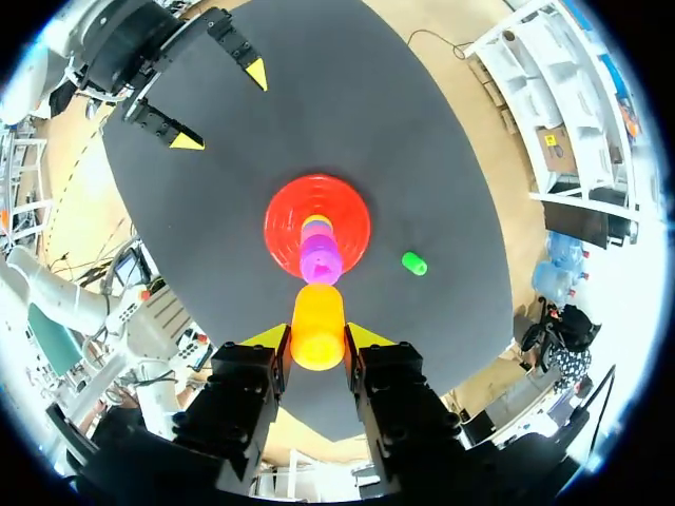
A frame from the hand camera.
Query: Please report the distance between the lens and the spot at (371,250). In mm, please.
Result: Roughly 379 millimetres from the viewpoint.
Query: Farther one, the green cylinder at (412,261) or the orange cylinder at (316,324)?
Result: It's the green cylinder.
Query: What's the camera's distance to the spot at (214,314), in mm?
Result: Maybe 400 millimetres.
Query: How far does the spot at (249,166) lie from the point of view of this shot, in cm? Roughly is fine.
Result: Estimated at 34 centimetres.
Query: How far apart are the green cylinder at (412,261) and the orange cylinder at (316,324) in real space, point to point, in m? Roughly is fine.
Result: 0.30 metres
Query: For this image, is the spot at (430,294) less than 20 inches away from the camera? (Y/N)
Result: Y
